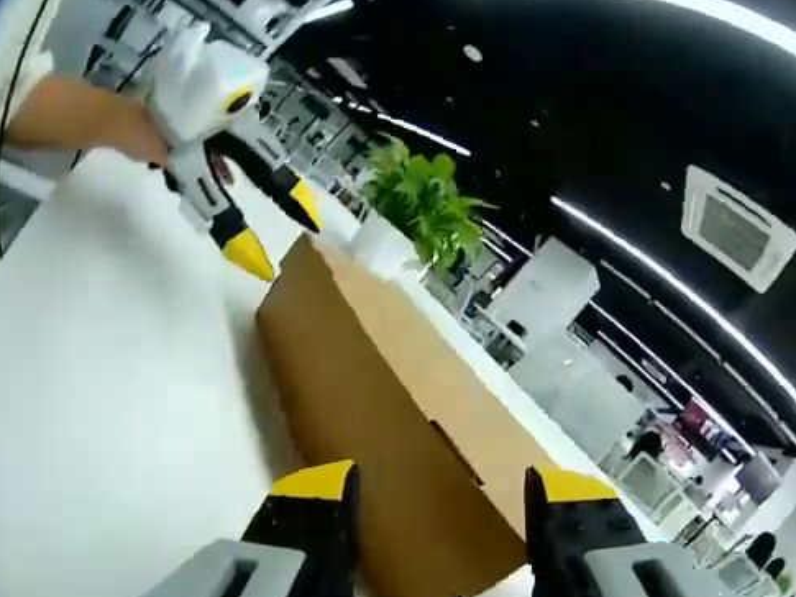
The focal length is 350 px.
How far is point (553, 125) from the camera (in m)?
2.87
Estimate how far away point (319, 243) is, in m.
0.28
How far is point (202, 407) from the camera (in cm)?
16.6
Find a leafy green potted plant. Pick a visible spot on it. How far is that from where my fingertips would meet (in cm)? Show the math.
Where the fingertips would meet: at (459, 453), depth ≈ 12.8 cm
Leafy green potted plant: at (420, 225), depth ≈ 73.9 cm
Ahead = object depth - fingertip depth = 73.9 - 12.8 = 61.1 cm
Right of the fingertips ≈ -3.2 cm
Down from the fingertips ≈ -24.5 cm
Distance = sqrt(ahead^2 + right^2 + down^2) = sqrt(61.1^2 + (-3.2)^2 + (-24.5)^2) = 65.9 cm
